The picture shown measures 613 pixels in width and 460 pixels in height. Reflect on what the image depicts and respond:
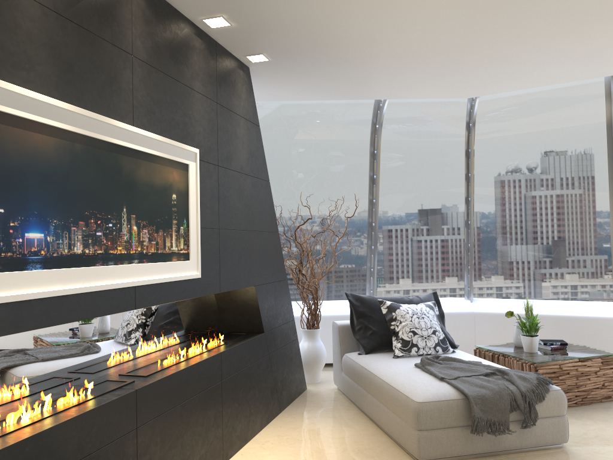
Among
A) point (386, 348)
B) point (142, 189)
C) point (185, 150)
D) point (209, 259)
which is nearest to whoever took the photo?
point (142, 189)

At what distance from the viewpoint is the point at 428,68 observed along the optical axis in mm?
4362

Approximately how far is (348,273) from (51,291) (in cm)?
498

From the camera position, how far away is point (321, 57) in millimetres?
4044

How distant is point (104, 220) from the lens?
247 centimetres

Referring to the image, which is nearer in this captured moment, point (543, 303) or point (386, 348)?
point (386, 348)

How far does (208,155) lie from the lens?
3.52 m

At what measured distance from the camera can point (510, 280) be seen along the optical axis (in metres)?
6.68

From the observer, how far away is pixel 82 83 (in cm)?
237

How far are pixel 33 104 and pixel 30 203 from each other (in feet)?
1.28

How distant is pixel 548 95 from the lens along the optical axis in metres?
5.80

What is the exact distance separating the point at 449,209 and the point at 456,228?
0.26m

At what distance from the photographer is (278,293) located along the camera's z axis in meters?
4.71

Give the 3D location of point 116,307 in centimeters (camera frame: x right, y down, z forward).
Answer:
(-91, 37, 255)

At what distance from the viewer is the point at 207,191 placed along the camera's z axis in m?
3.48

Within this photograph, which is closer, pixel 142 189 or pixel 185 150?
pixel 142 189

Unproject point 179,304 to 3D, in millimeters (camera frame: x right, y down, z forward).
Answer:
(-912, 537, 3825)

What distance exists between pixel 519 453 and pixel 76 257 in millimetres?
3165

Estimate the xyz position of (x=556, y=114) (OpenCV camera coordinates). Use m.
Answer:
(2.78, -1.28, 5.91)

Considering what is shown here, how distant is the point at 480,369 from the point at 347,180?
123 inches

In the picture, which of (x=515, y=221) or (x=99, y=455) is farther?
(x=515, y=221)

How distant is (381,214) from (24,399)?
16.4 ft

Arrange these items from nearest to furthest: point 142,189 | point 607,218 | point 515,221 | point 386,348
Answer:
point 142,189
point 386,348
point 607,218
point 515,221
